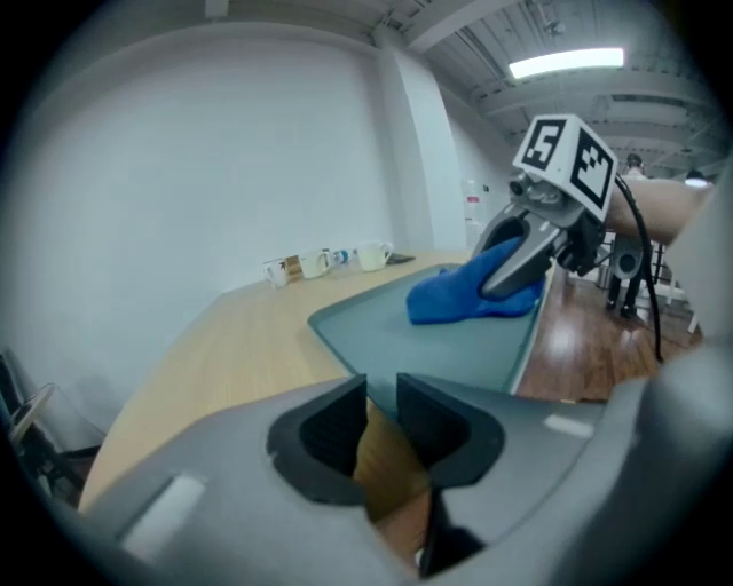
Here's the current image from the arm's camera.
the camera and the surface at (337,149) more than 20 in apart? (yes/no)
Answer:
yes
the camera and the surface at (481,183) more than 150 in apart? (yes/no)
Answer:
no
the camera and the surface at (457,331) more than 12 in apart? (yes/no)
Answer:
no
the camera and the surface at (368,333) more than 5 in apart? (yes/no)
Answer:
yes
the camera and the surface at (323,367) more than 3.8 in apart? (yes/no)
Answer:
yes
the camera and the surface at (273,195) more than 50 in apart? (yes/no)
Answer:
no
